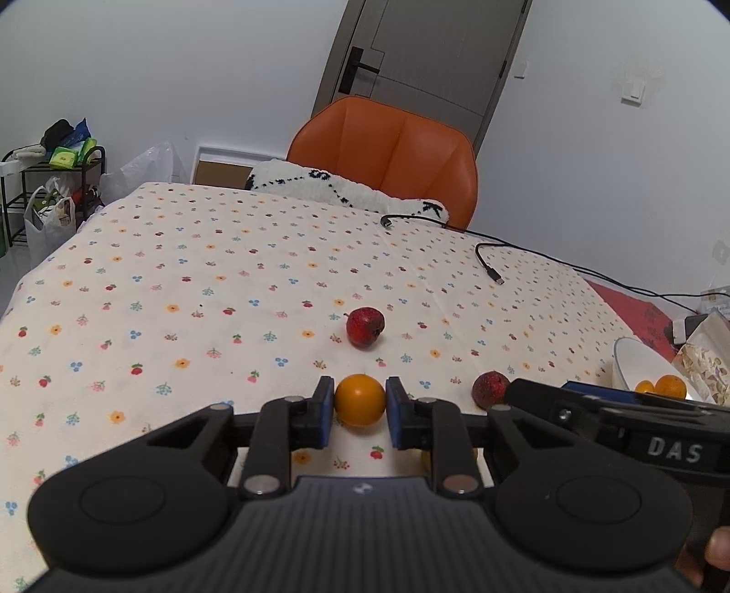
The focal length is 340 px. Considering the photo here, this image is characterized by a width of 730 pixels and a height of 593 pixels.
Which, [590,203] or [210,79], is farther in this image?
[210,79]

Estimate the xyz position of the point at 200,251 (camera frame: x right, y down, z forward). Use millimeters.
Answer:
(-132, -43, 251)

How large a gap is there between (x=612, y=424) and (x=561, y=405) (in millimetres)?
32

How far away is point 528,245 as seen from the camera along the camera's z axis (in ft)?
4.154

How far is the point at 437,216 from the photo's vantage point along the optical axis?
2.458 feet

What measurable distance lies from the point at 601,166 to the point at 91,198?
7.034 ft

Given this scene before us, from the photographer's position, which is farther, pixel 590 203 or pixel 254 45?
pixel 254 45

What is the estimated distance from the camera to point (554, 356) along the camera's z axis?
281 millimetres

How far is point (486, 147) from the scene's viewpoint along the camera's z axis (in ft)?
5.111

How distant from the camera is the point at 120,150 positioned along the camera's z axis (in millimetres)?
1203

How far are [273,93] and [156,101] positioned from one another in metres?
0.562

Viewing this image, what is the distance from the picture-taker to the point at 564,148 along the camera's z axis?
3.521 feet

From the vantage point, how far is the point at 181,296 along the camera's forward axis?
20.2cm

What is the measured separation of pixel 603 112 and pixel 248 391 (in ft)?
4.576

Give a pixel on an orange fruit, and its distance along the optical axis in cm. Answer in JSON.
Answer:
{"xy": [361, 399], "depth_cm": 13.7}

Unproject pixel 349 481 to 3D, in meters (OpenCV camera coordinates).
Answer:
(-0.003, 0.035, 0.061)

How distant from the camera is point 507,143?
1401 millimetres

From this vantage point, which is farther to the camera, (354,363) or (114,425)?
(354,363)
